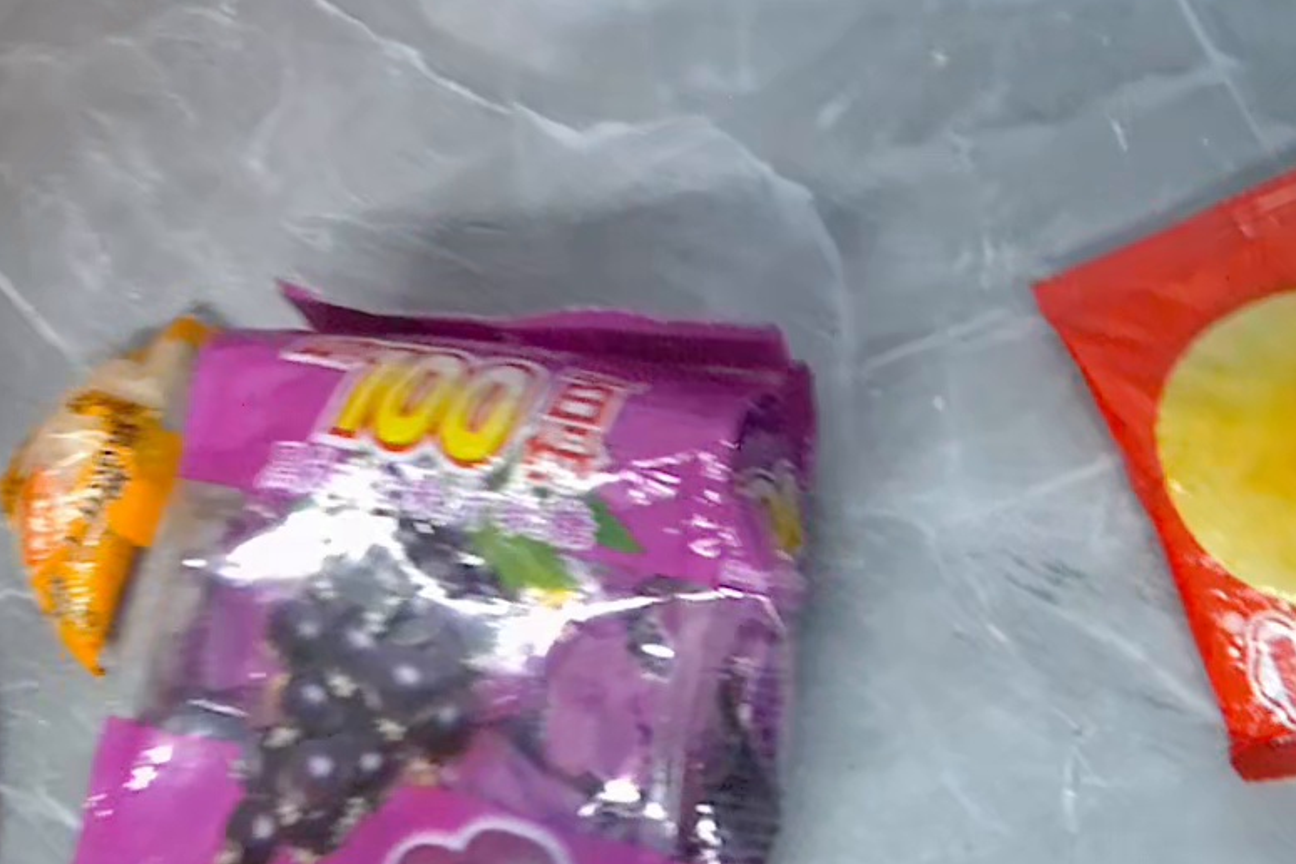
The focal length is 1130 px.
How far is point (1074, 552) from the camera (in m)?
0.245
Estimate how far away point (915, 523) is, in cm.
25.8
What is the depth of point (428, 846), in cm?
22.0
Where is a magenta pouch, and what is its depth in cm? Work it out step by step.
Position in the image: (437, 759)
Endpoints: (123, 624), (775, 766)
Size in the image = √((775 - 123)² + (766 - 624)²) = 667 px
Actual size ≈ 14.6 cm
Depth = focal length × actual size / size in the image = 1130 × 14.6 / 667 = 24.7 cm
